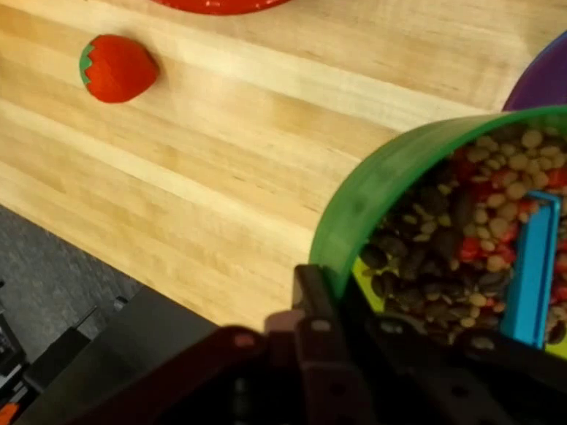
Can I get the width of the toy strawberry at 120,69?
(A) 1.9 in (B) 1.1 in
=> (A) 1.9 in
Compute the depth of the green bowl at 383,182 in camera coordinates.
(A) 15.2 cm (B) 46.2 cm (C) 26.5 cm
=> (A) 15.2 cm
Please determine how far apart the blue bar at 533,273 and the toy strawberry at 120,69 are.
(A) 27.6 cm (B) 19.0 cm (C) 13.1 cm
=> (A) 27.6 cm
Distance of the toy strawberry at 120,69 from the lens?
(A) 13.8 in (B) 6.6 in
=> (A) 13.8 in
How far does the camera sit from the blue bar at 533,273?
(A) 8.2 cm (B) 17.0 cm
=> (B) 17.0 cm
